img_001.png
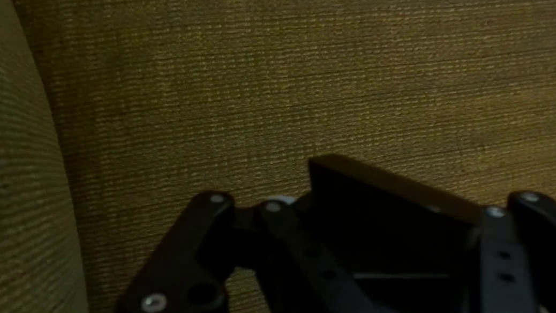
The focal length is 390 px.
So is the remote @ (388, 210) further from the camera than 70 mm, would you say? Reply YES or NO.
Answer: YES
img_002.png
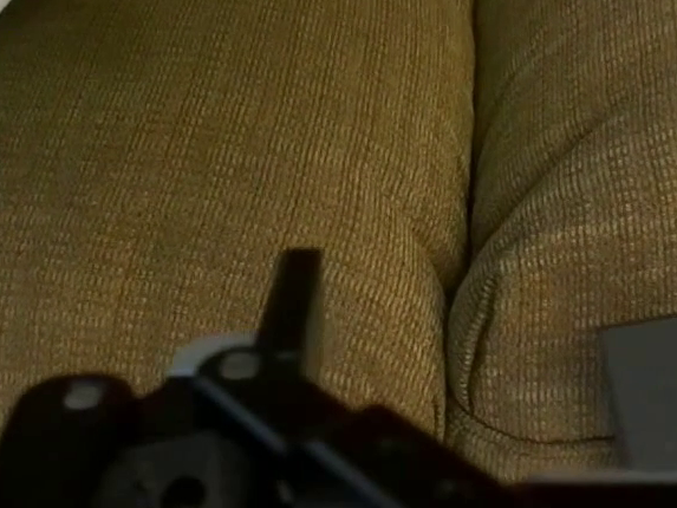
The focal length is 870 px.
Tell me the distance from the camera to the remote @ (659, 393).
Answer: 409 mm
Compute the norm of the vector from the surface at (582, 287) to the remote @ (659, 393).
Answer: 62 mm
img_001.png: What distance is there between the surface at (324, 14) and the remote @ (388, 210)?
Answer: 220 mm
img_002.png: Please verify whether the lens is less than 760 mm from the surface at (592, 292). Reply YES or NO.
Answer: YES
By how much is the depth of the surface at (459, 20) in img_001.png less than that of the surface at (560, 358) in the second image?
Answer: 95 mm
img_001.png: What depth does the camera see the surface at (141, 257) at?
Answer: 262 mm
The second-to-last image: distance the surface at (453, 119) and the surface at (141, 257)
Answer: 269 mm
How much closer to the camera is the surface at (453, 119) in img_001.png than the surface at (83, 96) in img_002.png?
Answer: 172 mm
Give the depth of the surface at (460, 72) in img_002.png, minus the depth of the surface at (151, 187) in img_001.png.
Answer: 290 mm
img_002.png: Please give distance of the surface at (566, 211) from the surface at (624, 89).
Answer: 88 mm
